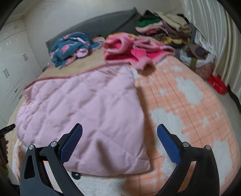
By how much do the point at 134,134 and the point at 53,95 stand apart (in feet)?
0.775

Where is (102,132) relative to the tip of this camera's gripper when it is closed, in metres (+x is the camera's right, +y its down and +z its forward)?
(-0.028, 0.015, 0.005)

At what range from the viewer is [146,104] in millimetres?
265

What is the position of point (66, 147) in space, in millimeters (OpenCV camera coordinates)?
(-48, 44, 65)

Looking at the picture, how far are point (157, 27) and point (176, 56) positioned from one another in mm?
531

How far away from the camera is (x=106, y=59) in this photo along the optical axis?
1.913 feet

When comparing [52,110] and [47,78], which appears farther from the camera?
[47,78]

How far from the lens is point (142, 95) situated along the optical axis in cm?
29.7

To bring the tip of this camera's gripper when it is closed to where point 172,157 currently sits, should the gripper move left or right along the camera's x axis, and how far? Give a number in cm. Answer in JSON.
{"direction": "right", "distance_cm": 4.7}

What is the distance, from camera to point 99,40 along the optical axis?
136.8 cm

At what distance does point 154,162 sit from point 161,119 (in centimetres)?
11.1

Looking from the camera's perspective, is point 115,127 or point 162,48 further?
point 162,48

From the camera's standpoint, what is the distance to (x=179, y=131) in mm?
179

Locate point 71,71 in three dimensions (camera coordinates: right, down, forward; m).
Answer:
(-0.424, -0.240, 0.693)

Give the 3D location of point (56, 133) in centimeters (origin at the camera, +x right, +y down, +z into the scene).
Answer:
(-12.8, 6.8, 14.5)

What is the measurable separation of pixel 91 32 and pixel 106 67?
5.831ft

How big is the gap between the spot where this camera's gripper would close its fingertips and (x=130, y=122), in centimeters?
1.6

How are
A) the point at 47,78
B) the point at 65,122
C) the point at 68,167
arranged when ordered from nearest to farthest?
the point at 68,167, the point at 65,122, the point at 47,78

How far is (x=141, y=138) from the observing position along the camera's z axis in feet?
0.426

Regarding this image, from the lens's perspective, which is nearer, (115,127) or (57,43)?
(115,127)

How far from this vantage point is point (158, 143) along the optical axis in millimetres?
173

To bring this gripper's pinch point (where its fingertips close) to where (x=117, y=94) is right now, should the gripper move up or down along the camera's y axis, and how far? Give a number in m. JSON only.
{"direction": "up", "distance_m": 0.046}

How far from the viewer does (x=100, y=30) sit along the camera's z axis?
141.2cm

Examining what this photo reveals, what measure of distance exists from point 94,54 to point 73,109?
0.912m

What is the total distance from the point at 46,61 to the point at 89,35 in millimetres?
1577

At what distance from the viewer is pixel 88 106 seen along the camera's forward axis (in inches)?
6.83

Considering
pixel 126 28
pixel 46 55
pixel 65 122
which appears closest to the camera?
pixel 65 122
